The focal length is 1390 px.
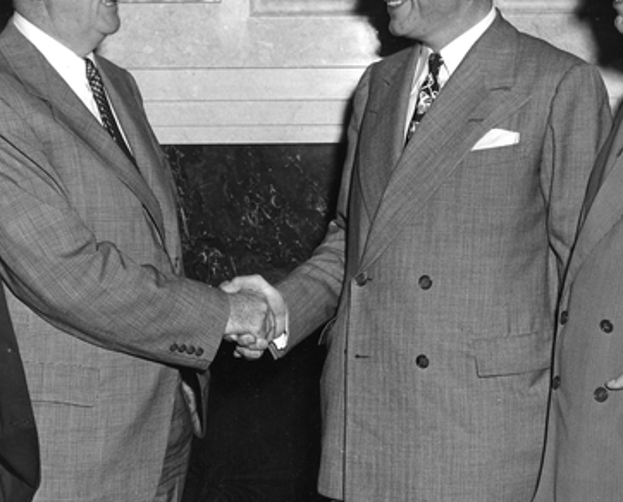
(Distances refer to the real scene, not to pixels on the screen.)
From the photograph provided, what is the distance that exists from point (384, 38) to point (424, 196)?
2.84 ft

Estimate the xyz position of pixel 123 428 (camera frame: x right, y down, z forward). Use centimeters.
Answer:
(-36, 34, 260)

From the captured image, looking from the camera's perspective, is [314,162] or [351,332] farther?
[314,162]

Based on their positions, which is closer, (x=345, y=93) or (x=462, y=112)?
(x=462, y=112)

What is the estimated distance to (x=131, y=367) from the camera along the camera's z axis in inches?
103

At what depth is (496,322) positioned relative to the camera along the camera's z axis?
2573 mm

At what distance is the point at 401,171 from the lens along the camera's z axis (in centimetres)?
262

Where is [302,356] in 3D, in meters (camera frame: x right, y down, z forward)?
(-0.02, 0.27, 3.52)

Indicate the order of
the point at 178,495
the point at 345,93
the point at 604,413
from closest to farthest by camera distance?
the point at 604,413
the point at 178,495
the point at 345,93

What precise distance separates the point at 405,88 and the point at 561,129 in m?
0.33

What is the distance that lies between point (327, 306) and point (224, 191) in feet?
2.02

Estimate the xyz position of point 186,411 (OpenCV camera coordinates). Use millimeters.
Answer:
(-254, 328, 2808)

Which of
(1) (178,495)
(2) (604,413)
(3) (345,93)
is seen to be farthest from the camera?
(3) (345,93)

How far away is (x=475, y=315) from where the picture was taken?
2.57 metres

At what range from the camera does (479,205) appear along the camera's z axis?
8.51 ft

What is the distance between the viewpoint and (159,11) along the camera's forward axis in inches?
132

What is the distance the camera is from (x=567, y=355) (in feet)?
8.02

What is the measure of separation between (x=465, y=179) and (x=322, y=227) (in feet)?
3.02

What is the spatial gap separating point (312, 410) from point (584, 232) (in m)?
1.25

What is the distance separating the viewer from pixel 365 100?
287 centimetres

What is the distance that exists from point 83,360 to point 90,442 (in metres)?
0.15

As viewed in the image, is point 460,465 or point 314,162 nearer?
point 460,465

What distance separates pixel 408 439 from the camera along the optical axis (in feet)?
8.48
